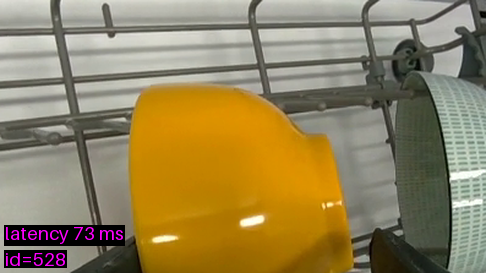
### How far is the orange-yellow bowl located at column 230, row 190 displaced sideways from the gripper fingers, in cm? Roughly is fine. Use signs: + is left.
1

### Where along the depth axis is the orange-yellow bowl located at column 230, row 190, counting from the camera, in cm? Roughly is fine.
14

